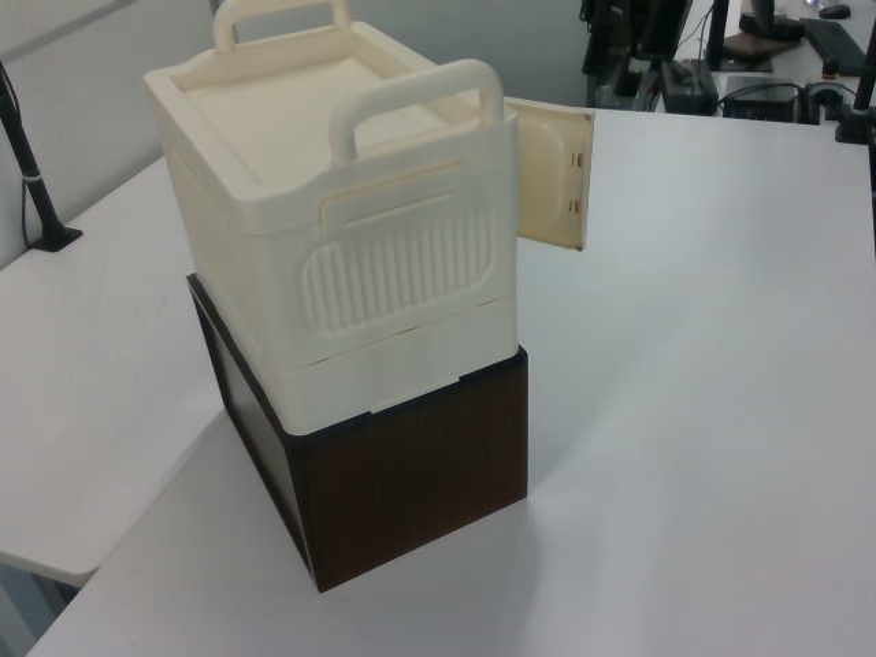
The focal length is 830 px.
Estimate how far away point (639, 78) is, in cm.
78.0
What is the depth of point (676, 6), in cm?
72.8
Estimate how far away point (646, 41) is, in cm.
74.3
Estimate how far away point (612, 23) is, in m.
0.830
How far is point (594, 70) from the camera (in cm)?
85.1
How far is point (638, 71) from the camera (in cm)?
77.6
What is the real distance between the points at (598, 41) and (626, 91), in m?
0.083
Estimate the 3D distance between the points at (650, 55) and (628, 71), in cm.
3.0
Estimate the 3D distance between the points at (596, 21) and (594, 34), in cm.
1.6
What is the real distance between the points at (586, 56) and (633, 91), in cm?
8.2
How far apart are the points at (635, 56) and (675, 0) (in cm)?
6.1
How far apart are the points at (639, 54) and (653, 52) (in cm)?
1.2
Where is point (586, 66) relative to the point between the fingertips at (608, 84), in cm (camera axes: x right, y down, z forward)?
-1.8, -2.4, 2.0
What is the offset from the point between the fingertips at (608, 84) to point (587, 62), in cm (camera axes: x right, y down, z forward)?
-1.7, -2.7, 1.8
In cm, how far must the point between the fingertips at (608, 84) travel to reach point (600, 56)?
3.8
